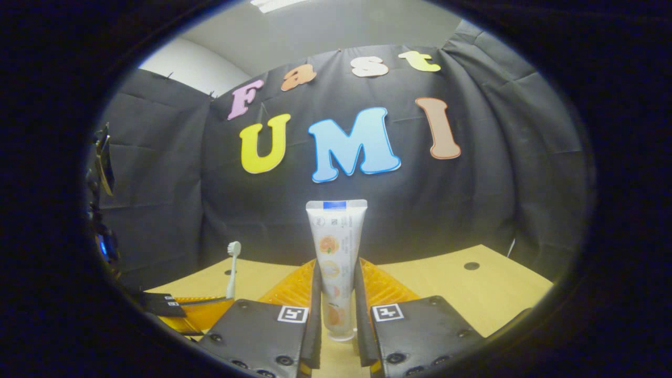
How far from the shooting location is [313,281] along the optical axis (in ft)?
0.324

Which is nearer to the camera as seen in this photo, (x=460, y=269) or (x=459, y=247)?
(x=460, y=269)

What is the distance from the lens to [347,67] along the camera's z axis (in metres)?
0.598

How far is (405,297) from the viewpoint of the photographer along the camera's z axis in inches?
2.78

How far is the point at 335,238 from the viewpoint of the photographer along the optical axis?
4.27 inches

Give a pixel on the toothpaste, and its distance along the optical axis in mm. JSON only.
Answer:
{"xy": [336, 247], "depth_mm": 109}

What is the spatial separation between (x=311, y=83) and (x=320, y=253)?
0.863 m

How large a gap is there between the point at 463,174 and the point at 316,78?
0.826 meters

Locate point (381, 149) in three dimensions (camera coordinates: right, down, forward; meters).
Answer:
(0.159, -0.179, 0.563)

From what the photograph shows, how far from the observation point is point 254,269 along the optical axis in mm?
568

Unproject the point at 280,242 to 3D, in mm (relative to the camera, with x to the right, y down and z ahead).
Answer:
(-251, 246, 688)

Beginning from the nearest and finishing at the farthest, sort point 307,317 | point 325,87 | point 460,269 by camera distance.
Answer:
point 307,317, point 460,269, point 325,87

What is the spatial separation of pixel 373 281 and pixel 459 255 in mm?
553

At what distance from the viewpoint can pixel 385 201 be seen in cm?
57.2

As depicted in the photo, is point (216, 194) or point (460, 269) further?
point (216, 194)

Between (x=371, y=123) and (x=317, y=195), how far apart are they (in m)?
0.376

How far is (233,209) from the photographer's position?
748mm

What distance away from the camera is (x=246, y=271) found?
53.5 cm
